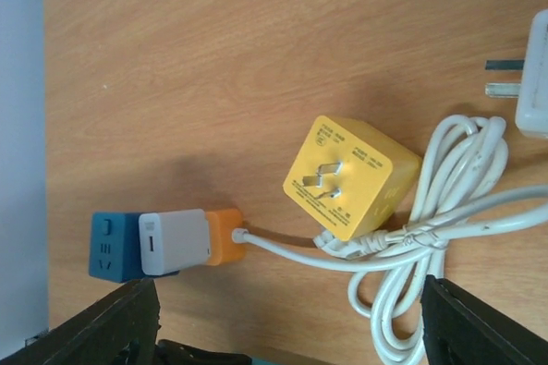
Query: From the camera's viewpoint, is the gripper to the left of the white adapter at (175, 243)? Write 1 for yes and 0 for no.
Result: 0
Query: If the gripper's fingertips can travel only 20 centimeters, is the blue cube socket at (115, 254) within reach? Write 1 for yes and 0 for no.
Result: 0
